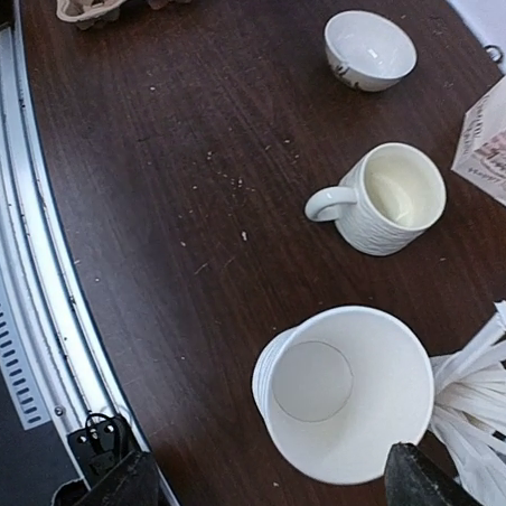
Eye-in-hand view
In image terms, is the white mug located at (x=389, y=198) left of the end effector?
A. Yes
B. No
B
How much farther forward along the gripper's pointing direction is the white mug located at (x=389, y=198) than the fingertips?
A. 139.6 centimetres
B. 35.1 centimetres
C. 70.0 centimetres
B
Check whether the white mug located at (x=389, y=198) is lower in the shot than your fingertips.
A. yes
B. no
B
